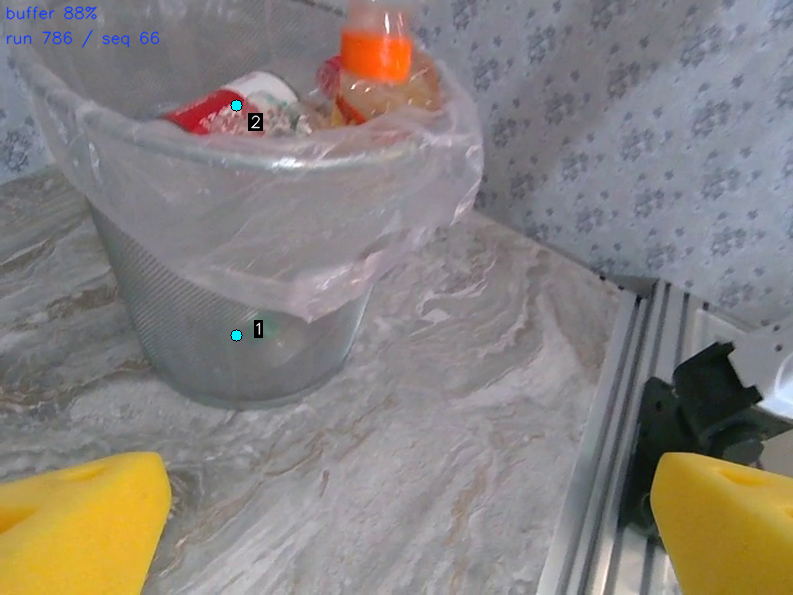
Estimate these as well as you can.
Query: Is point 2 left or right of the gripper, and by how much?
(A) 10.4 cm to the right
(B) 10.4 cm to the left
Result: B
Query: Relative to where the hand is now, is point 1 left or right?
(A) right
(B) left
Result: B
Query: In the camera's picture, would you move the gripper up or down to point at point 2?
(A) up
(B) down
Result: A
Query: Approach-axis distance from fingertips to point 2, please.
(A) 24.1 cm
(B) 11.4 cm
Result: A
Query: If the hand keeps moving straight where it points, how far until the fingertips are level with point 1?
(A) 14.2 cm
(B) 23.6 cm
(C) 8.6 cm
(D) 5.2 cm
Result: B
